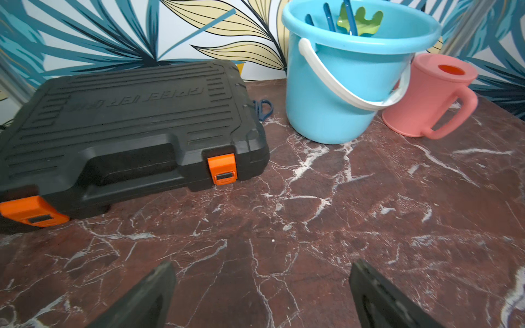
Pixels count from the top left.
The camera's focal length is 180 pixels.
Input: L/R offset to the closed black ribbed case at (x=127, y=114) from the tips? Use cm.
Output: 20.8 left
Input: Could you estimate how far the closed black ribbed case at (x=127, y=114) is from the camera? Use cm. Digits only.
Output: 28.5
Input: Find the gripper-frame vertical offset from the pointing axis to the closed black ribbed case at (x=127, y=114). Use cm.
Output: 2.3 up
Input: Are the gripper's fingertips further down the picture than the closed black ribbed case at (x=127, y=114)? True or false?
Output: true
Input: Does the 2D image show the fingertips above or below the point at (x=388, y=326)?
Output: above
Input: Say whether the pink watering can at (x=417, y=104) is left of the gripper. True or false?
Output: false
